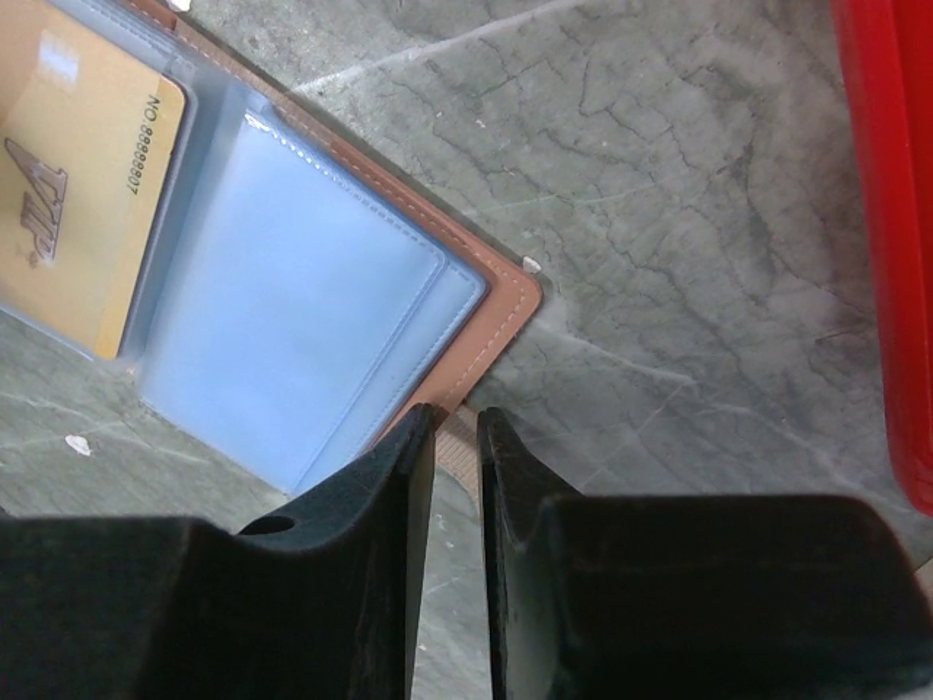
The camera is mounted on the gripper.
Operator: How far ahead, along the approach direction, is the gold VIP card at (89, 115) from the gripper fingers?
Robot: About 38 millimeters.
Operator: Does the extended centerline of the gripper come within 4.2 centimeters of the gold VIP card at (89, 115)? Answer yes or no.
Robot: No.
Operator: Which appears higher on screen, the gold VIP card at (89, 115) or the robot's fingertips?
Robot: The gold VIP card at (89, 115).
